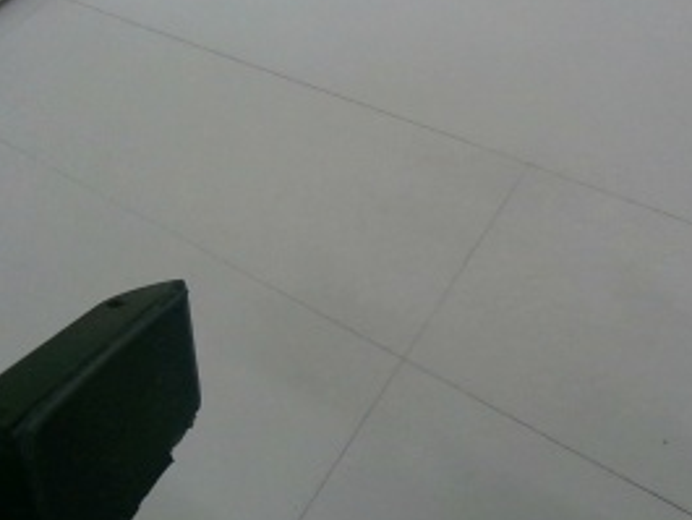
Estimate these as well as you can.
> What distance is the spot at <581, 77> from the camera at (cm)?
23.5
> Order the spot at <476, 249> and the spot at <570, 56> by distance to the camera: which is closest?
spot at <476, 249>
> Of the two, the spot at <147, 513> and the spot at <181, 173>, which one is farther back?
spot at <181, 173>
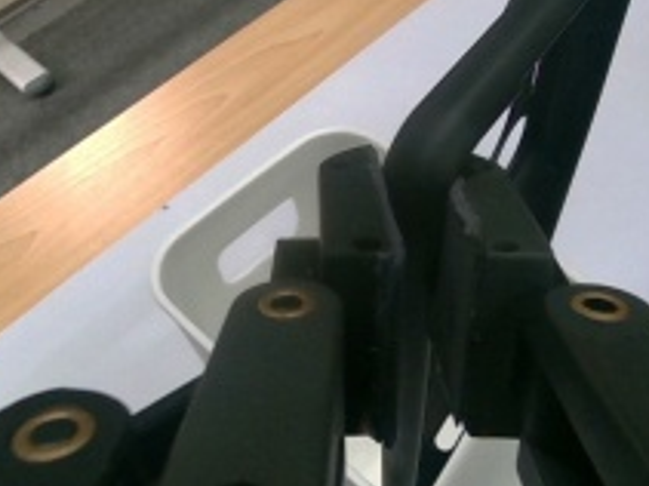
> What distance is the spot at <330, 426> from the camera at (cm)?
6.3
> Order the spot at <564, 124> and the spot at <638, 226> by distance to the camera: which is closest?
spot at <564, 124>
> Of the two, the spot at <542, 189> and the spot at <10, 38>, which one is farther back?
spot at <10, 38>
